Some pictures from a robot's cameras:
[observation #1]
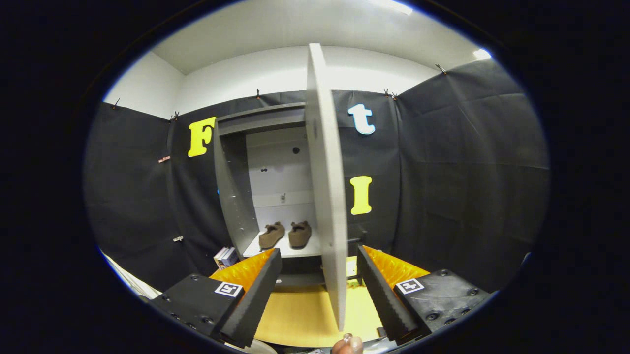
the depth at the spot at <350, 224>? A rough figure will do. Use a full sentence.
The camera depth at the spot at <350, 224> is 102 centimetres.
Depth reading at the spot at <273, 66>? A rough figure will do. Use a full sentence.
Seen from the camera, the spot at <273, 66> lies at a depth of 86 centimetres.
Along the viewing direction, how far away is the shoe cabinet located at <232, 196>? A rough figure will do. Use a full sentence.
From where the picture was taken, the shoe cabinet located at <232, 196> is about 57 centimetres away.
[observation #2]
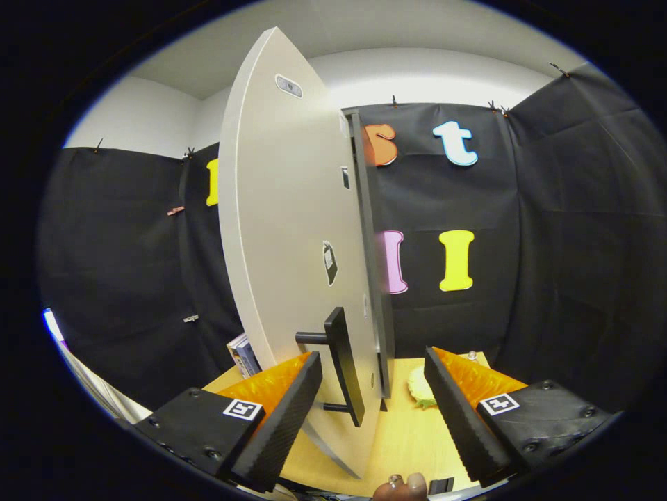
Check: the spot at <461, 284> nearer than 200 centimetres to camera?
Yes
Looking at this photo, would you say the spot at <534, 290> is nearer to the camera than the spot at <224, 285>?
Yes
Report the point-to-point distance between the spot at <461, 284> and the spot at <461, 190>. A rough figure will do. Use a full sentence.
distance from the spot at <461, 284> to the spot at <461, 190> is roughly 45 centimetres
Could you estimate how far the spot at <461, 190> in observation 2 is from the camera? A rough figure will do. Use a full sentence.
The spot at <461, 190> in observation 2 is at a depth of 77 centimetres.
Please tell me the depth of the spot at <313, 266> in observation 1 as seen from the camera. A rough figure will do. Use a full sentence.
From the lens, the spot at <313, 266> in observation 1 is about 72 centimetres away.
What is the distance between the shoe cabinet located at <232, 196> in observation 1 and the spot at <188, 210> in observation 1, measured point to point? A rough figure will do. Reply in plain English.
Straight-line distance, the shoe cabinet located at <232, 196> in observation 1 to the spot at <188, 210> in observation 1: 63 centimetres.
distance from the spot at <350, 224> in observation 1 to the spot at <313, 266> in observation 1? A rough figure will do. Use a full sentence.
Between the spot at <350, 224> in observation 1 and the spot at <313, 266> in observation 1, the distance is 42 centimetres.
